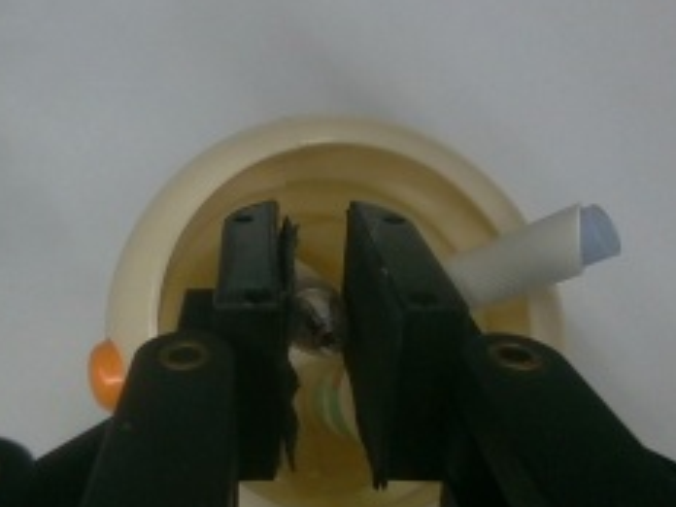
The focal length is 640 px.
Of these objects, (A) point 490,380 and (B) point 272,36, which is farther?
(B) point 272,36

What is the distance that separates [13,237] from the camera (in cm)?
22.2

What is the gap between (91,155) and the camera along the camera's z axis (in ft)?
0.767

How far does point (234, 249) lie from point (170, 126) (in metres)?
0.165

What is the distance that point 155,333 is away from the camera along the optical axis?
0.414 feet

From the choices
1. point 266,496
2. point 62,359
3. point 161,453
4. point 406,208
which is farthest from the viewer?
point 62,359

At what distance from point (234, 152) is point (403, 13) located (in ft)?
0.516

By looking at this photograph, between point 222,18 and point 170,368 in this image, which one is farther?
point 222,18

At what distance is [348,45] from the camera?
10.26 inches

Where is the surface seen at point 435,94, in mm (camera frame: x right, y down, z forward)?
(39, -64, 261)

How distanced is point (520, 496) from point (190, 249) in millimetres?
96

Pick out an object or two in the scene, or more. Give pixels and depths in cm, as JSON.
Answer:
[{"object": "orange knob", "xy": [106, 374], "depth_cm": 12.8}, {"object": "holder", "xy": [173, 225], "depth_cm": 13.4}]

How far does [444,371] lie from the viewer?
7.9 centimetres

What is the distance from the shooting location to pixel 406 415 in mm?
80

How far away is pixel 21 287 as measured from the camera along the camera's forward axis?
8.59 inches

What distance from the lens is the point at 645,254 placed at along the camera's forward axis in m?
0.256

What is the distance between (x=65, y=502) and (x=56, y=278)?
17.8 cm

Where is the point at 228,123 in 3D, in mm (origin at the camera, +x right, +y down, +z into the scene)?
(-43, -51, 245)
